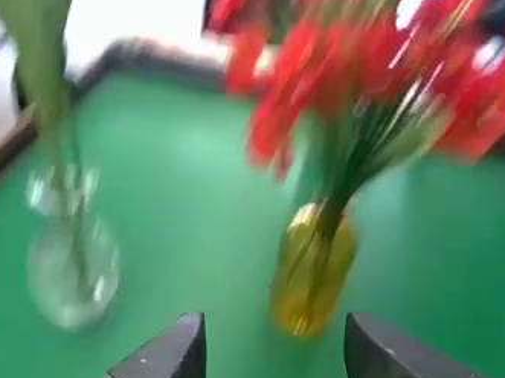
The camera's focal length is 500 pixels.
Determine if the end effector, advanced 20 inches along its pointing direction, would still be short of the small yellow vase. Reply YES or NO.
NO
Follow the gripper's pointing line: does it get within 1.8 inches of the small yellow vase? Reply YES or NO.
NO
